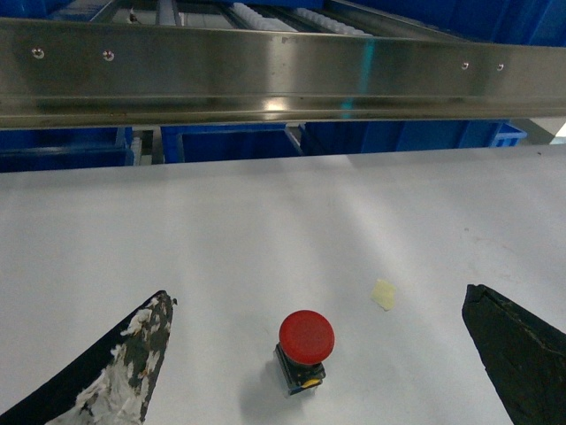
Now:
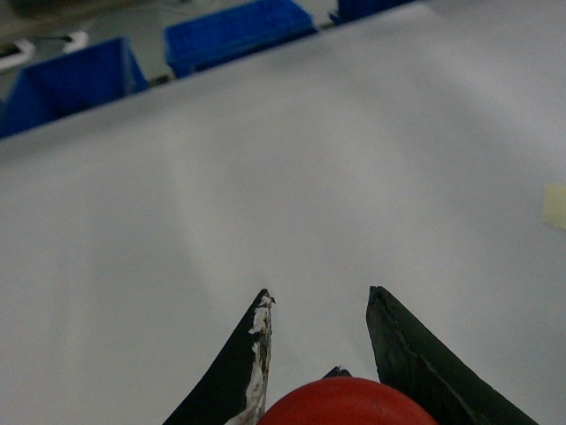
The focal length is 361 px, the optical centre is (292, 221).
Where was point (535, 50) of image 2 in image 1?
[397, 203]
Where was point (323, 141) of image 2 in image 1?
[265, 226]
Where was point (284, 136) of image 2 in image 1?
[242, 218]
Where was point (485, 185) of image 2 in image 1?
[347, 272]
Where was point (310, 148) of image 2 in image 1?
[256, 229]
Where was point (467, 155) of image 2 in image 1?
[343, 253]
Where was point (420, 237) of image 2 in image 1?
[305, 292]
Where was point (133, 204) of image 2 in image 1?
[138, 237]
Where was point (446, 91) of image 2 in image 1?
[343, 214]
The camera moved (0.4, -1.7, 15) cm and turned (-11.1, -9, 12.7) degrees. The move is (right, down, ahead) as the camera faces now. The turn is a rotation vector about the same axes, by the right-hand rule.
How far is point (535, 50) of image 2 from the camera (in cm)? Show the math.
In image 1: (397, 203)
Lens distortion: small
With the camera's turn undone = (397, 203) rotated by (11.1, 9, -12.7) degrees = (451, 96)
Shift in x = 451 - 535 = -84 px
Pixels from centre = 451 - 292 = 159 px
Depth = (focal length × move right - pixels from centre × move ahead) / shift = (361 × 0.4 - 159 × 15) / (-84) = (144.4 - 2385) / (-84) = -2240.6 / (-84) = 26.7 cm
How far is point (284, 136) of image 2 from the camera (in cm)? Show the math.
In image 1: (242, 218)
Lens distortion: small
With the camera's turn undone = (242, 218) rotated by (11.1, 9, -12.7) degrees = (291, 153)
Shift in y = 153 - 136 = 17 px
Pixels from centre = 153 - 221 = -68 px
Depth = (focal length × move down - pixels from centre × move ahead) / shift = (361 × (-1.7) - (-68) × 15) / 17 = (-613.7 - (-1020)) / 17 = 406.3 / 17 = 23.9 cm
